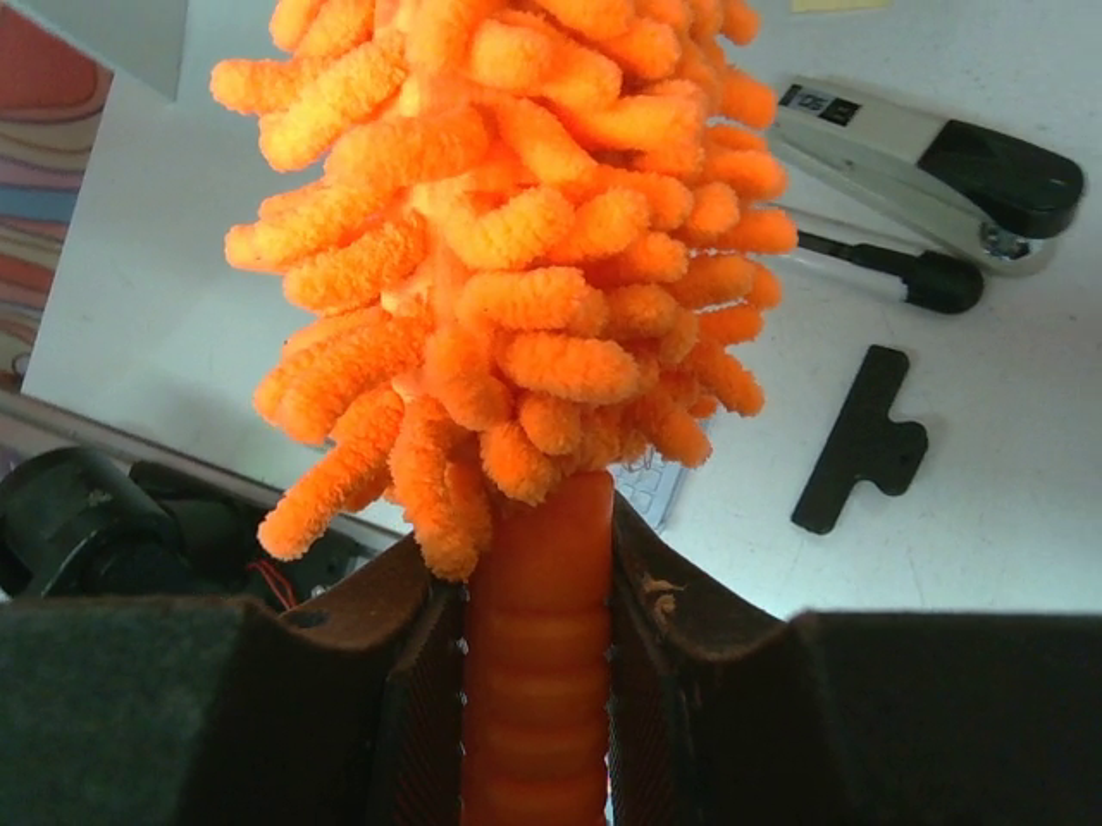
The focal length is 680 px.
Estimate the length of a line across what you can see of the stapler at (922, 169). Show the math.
True size ≈ 5.4 cm
Edges: (901, 222), (943, 117)
Apparent size = √((943 - 901)² + (222 - 117)²) = 113 px
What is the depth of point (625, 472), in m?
0.371
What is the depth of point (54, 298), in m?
0.556
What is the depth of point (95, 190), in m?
0.553
